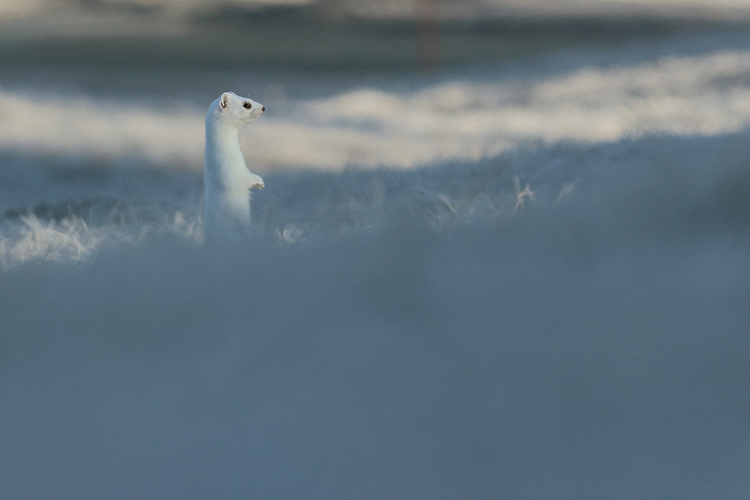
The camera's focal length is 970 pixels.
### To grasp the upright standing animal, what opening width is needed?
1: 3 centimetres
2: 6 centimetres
2

